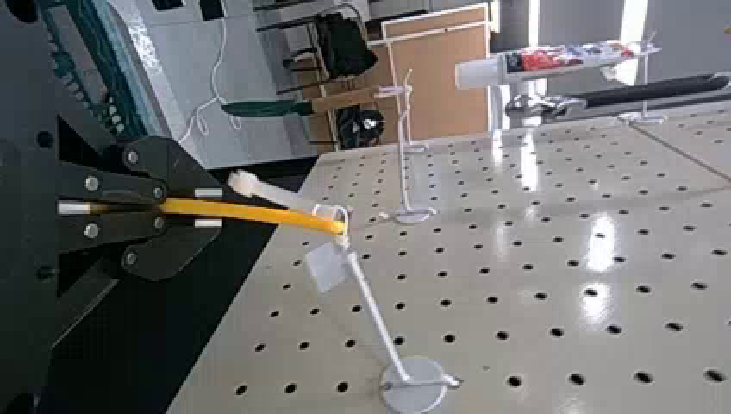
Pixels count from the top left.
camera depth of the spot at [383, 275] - 274 mm
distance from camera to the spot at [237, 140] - 2642 mm
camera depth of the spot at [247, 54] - 2830 mm
